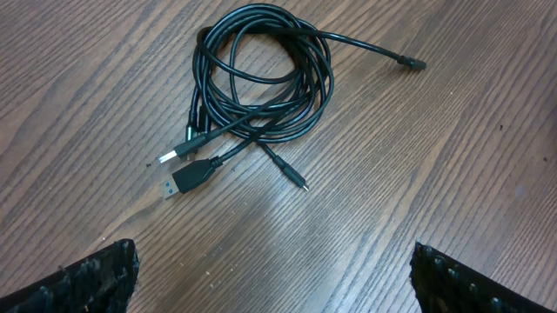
### Which is farther away in this picture, the point at (446, 177) or the point at (142, 264)?
the point at (446, 177)

### What's the camera depth reading for the point at (477, 159)?
28.0 centimetres

### The point at (201, 130) is less than 33 centimetres from camera, true?
yes

### Find the distance between the point at (446, 177) and the point at (477, 159).
4.0 centimetres

### What distance separates the point at (201, 130) from the point at (357, 157)?
14.2 centimetres

